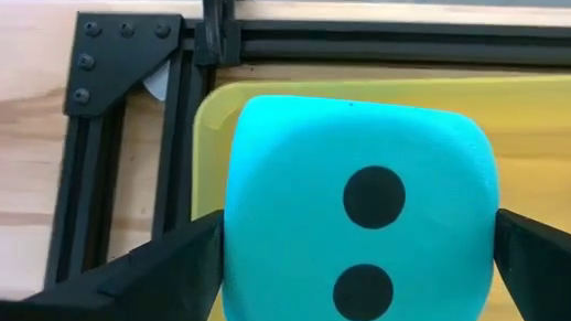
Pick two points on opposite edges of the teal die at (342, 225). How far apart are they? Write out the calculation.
Actual size ≈ 7.4 cm
Opposite edges: (224, 224), (494, 228)
Apparent size = √((494 - 224)² + (228 - 224)²) = 270 px
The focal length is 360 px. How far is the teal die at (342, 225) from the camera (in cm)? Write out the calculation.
Depth = focal length × actual size / apparent size = 360 × 7.4 / 270 = 9.9 cm
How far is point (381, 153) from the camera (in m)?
0.097
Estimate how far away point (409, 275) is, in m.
0.098
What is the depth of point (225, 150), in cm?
17.0
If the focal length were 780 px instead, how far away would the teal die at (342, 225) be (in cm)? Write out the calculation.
Depth = focal length × actual size / apparent size = 780 × 7.4 / 270 = 21.4 cm
